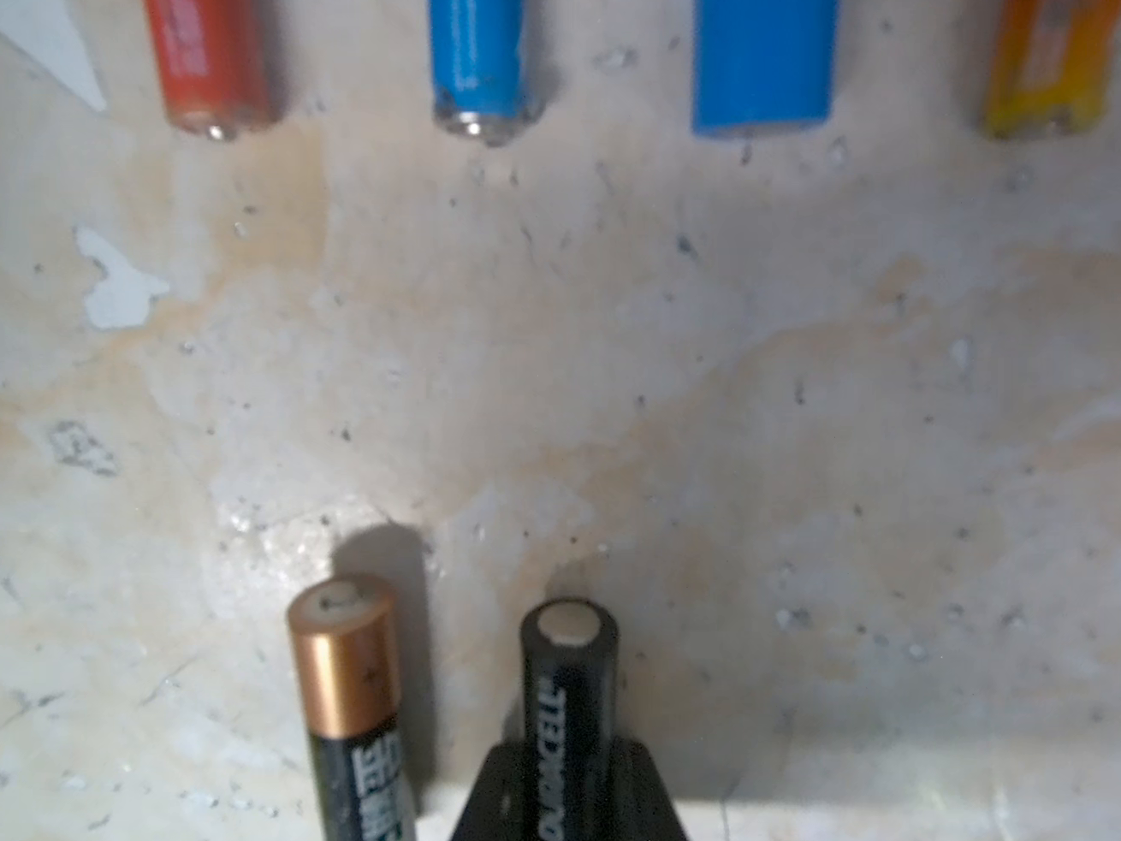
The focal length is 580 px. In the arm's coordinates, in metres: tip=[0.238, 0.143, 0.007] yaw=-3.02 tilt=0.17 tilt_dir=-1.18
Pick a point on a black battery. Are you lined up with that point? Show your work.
Black battery: at (571, 685)
Going straight down, the gripper lands at: (544, 780)
Gap right in the picture: about 0.003 m
Gap up in the picture: about 0.028 m
Picture right, in the arm's axes = (cos(yaw), sin(yaw)) = (cos(-3.02), sin(-3.02)) = (-0.993, -0.121)
Picture up, in the arm's axes = (-sin(yaw), cos(yaw)) = (0.121, -0.993)
Move = gap right * picture right + gap up * picture up = 0.003 * (-0.993, -0.121) + 0.028 * (0.121, -0.993) = (0.000, -0.028) m
Target = tip + move = (0.238, 0.143) + (0.000, -0.028) = (0.238, 0.115) m
Distance to move = sqrt(0.000^2 + (-0.028)^2) = 0.028 m
Lined up (within 0.02 m)? 0.028 >= 0.02, so no
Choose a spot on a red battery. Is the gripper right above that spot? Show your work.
Red battery: at (211, 35)
Going straight down, the gripper lands at: (544, 780)
Gap right in the picture: about -0.034 m
Gap up in the picture: about 0.097 m
Picture right, in the arm's axes = (cos(yaw), sin(yaw)) = (cos(-3.02), sin(-3.02)) = (-0.993, -0.121)
Picture up, in the arm's axes = (-sin(yaw), cos(yaw)) = (0.121, -0.993)
Move = gap right * picture right + gap up * picture up = -0.034 * (-0.993, -0.121) + 0.097 * (0.121, -0.993) = (0.045, -0.092) m
Target = tip + move = (0.238, 0.143) + (0.045, -0.092) = (0.283, 0.051) m
Distance to move = sqrt(0.045^2 + (-0.092)^2) = 0.102 m
Lined up (within 0.02 m)? 0.102 >= 0.02, so no
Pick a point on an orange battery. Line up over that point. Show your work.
Orange battery: at (1054, 35)
Going straight down, the gripper lands at: (544, 780)
Gap right in the picture: about 0.050 m
Gap up in the picture: about 0.097 m
Picture right, in the arm's axes = (cos(yaw), sin(yaw)) = (cos(-3.02), sin(-3.02)) = (-0.993, -0.121)
Picture up, in the arm's axes = (-sin(yaw), cos(yaw)) = (0.121, -0.993)
Move = gap right * picture right + gap up * picture up = 0.050 * (-0.993, -0.121) + 0.097 * (0.121, -0.993) = (-0.038, -0.102) m
Target = tip + move = (0.238, 0.143) + (-0.038, -0.102) = (0.200, 0.041) m
Distance to move = sqrt((-0.038)^2 + (-0.102)^2) = 0.109 m
Already lined up (within 0.02 m)? 0.109 >= 0.02, so no
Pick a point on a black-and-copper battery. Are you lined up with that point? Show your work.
Black-and-copper battery: at (357, 748)
Going straight down, the gripper lands at: (544, 780)
Gap right in the picture: about -0.025 m
Gap up in the picture: about 0.017 m
Picture right, in the arm's axes = (cos(yaw), sin(yaw)) = (cos(-3.02), sin(-3.02)) = (-0.993, -0.121)
Picture up, in the arm's axes = (-sin(yaw), cos(yaw)) = (0.121, -0.993)
Move = gap right * picture right + gap up * picture up = -0.025 * (-0.993, -0.121) + 0.017 * (0.121, -0.993) = (0.027, -0.014) m
Target = tip + move = (0.238, 0.143) + (0.027, -0.014) = (0.265, 0.129) m
Distance to move = sqrt(0.027^2 + (-0.014)^2) = 0.030 m
Lined up (within 0.02 m)? 0.030 >= 0.02, so no
